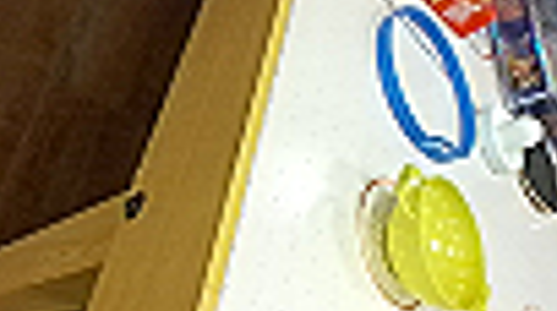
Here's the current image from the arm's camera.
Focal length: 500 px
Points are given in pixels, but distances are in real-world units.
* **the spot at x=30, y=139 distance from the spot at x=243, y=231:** 86.5 cm
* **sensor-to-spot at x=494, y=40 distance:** 85.1 cm
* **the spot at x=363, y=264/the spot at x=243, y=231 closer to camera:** the spot at x=243, y=231
